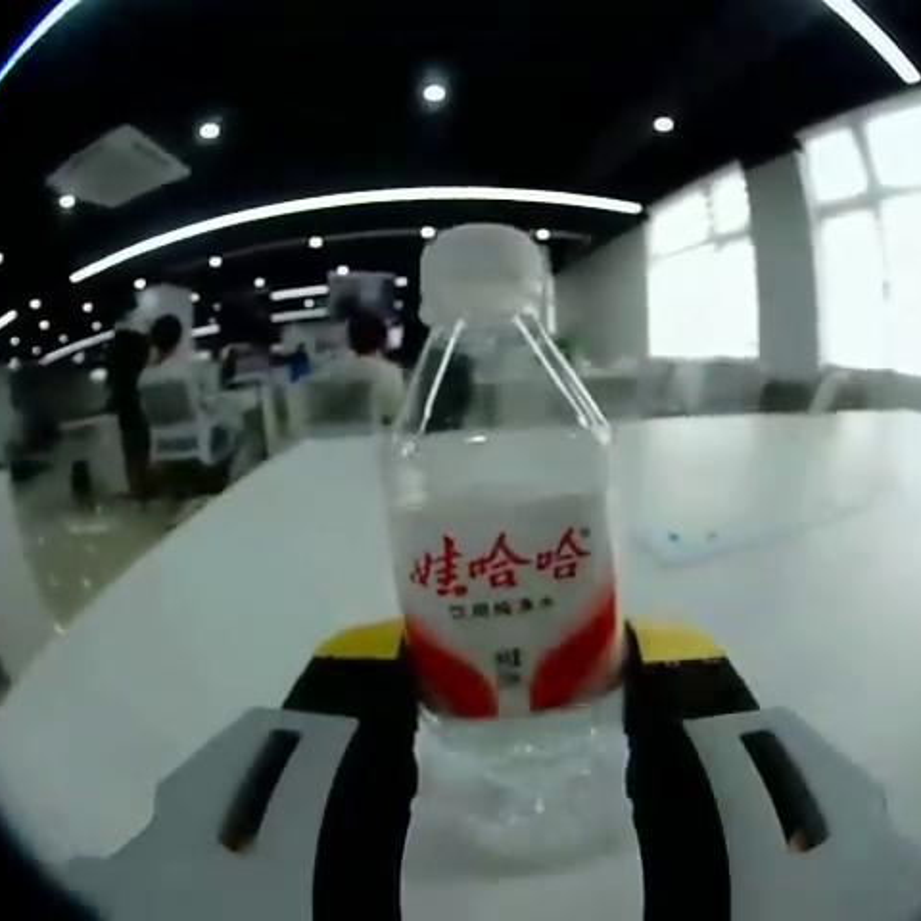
<question>The small bottle @ (495, 465) width? Give it in cm. Round it. Format: JSON</question>
<answer>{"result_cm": 5}</answer>
